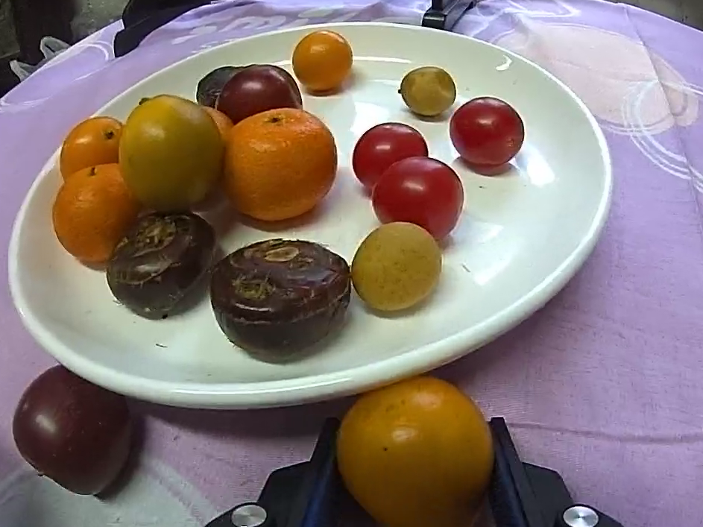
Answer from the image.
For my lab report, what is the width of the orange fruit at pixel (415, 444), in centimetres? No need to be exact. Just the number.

4

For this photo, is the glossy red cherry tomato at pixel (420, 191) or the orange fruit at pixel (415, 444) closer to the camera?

orange fruit

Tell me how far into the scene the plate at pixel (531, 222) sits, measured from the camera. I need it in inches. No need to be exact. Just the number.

6

